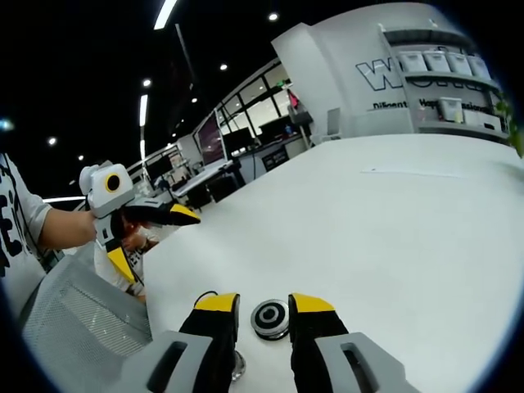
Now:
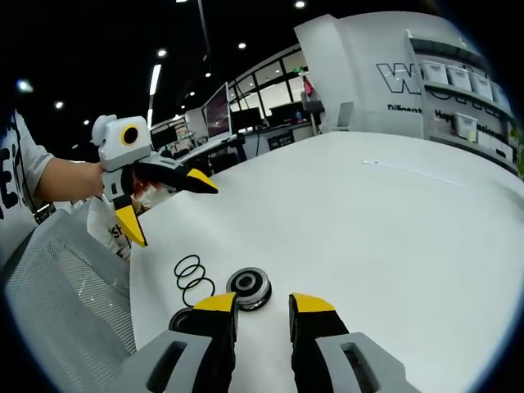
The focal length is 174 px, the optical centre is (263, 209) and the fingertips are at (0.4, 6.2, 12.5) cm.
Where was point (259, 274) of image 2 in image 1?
[281, 306]
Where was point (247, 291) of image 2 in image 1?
[271, 323]
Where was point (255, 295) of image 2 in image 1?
[279, 327]
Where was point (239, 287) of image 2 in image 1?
[263, 320]
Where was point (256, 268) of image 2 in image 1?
[277, 300]
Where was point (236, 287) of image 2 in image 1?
[260, 320]
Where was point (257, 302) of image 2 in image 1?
[281, 333]
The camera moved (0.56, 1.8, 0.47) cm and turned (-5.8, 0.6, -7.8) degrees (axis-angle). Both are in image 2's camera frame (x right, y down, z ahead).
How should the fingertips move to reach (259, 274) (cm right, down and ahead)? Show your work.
Match in image 1: (281, 306)
Lens distortion: too large to triangulate
Estimated depth ≈ 15.7 cm
Right of the camera ≈ -0.3 cm
Down from the camera ≈ 6.2 cm
From the fingertips = (right, down, depth) − fingertips = (-0.3, 6.2, 15.7) − (0.4, 6.2, 12.5) = (-0.7, 0.0, 3.2) cm
Between the fingers? no
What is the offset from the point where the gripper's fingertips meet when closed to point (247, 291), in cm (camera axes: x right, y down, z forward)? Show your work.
Match in image 1: (271, 323)
Lens distortion: too large to triangulate
Estimated depth ≈ 14.4 cm
Right of the camera ≈ -1.4 cm
Down from the camera ≈ 7.3 cm
From the fingertips = (right, down, depth) − fingertips = (-1.4, 7.3, 14.4) − (0.4, 6.2, 12.5) = (-1.8, 1.1, 1.9) cm
Between the fingers? no
